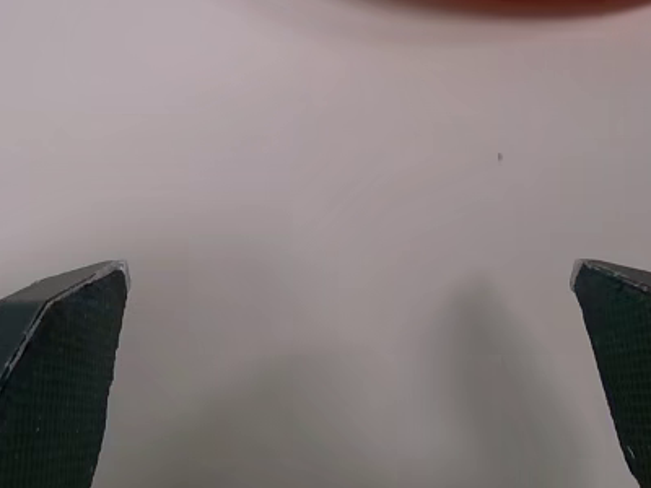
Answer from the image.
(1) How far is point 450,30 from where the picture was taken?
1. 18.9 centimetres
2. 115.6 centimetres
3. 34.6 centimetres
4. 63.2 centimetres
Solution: 1
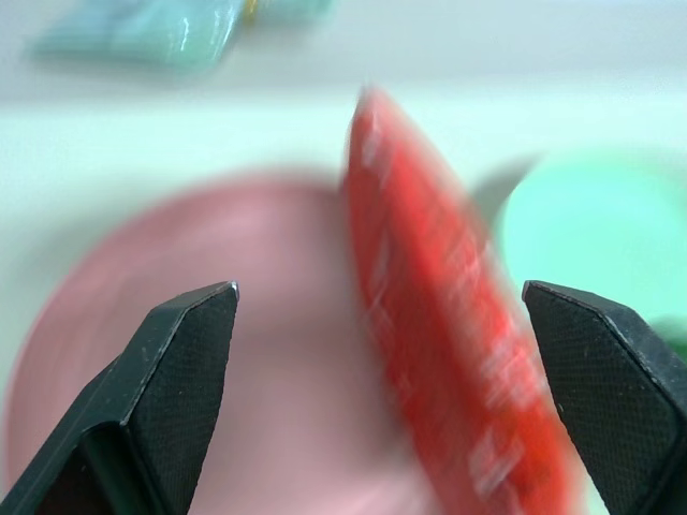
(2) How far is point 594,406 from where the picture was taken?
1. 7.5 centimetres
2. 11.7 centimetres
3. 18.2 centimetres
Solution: 1
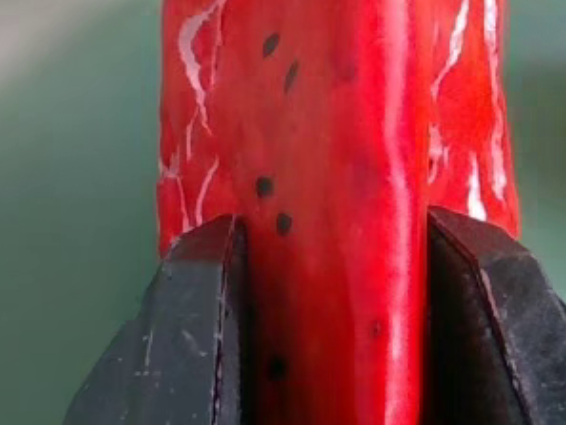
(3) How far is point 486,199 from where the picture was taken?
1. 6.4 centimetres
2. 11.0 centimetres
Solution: 2
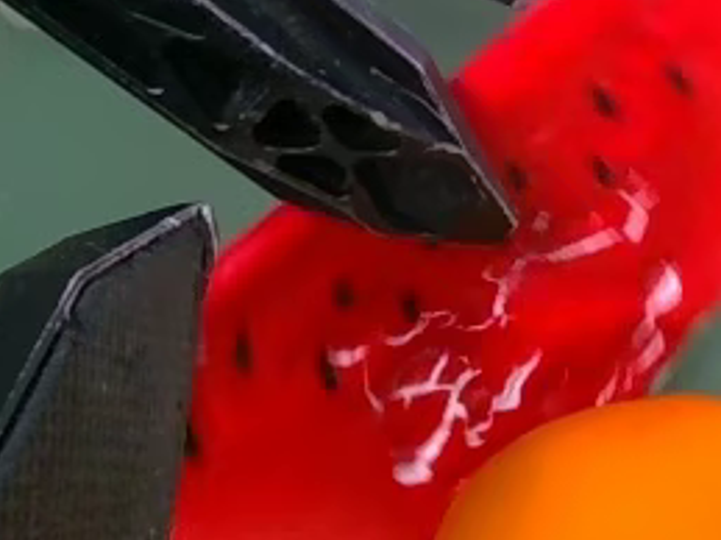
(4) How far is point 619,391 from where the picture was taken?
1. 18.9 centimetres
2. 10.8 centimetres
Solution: 1
